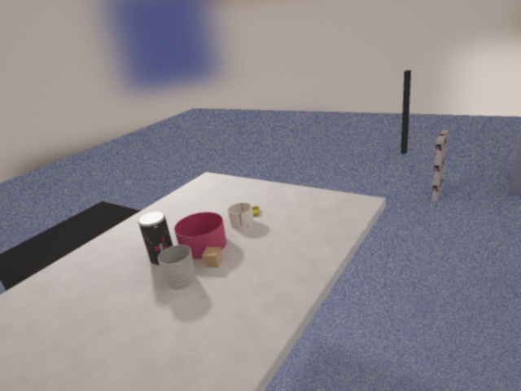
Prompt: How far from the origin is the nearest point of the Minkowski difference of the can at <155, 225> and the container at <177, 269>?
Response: 2 inches

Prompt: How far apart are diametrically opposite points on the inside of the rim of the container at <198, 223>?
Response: 5 inches

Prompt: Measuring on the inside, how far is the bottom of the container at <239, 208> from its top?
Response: 2 inches

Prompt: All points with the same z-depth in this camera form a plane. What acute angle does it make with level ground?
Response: 64 deg

